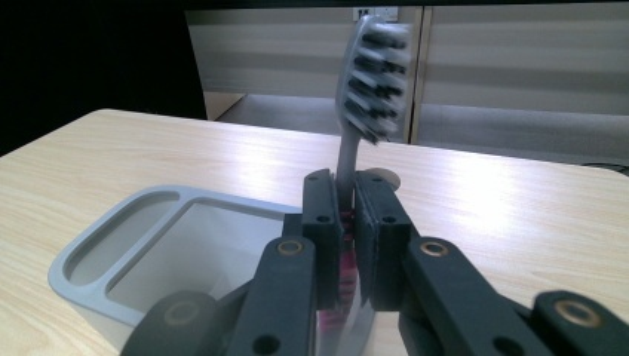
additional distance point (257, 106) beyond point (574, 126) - 49.1 centimetres
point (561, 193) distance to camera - 32.4 centimetres
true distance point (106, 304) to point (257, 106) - 211.6 centimetres
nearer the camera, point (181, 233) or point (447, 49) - point (181, 233)
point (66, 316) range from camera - 25.4 centimetres
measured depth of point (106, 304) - 13.1 centimetres
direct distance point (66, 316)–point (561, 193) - 46.3 centimetres
